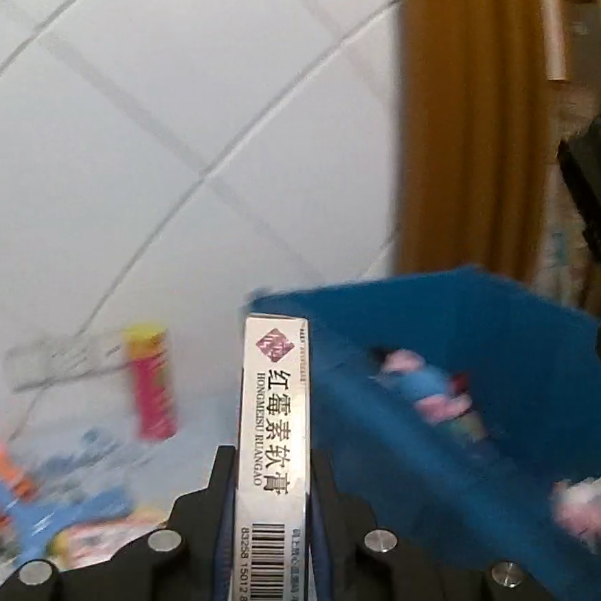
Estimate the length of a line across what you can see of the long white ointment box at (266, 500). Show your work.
True span ≈ 1.8 cm
Endpoints: (234, 499), (307, 502)
Span in the image = sqrt((307 - 234)^2 + (502 - 499)^2) = 73 px
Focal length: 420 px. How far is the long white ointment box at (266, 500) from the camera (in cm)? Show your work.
Depth = focal length * true span / span in the image = 420 * 1.8 / 73 = 10.4 cm
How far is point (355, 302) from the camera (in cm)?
59.6
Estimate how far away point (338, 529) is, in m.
0.084
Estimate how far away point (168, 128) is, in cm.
64.7
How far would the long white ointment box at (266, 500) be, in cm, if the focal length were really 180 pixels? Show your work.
Depth = focal length * true span / span in the image = 180 * 1.8 / 73 = 4.4 cm
